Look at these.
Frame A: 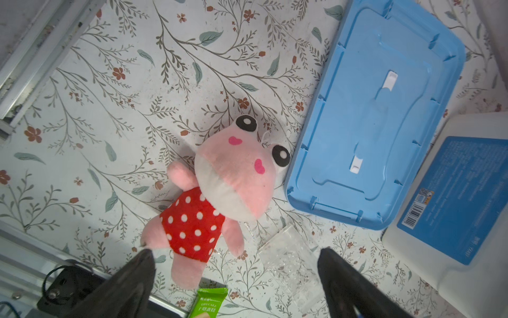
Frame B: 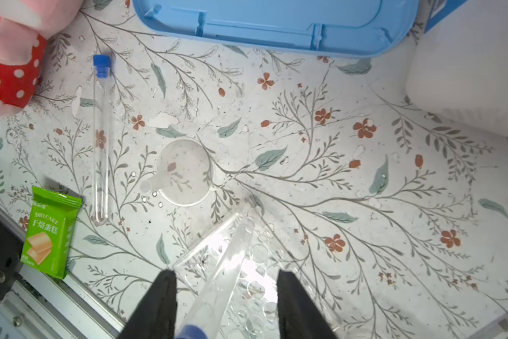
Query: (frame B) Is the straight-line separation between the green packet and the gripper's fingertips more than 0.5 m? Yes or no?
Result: No.
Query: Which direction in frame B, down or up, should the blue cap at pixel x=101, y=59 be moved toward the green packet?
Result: down
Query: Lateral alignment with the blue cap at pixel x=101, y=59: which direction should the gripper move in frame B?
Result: left
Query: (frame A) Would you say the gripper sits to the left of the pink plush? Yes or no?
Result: No.
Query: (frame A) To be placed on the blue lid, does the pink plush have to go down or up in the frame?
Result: up
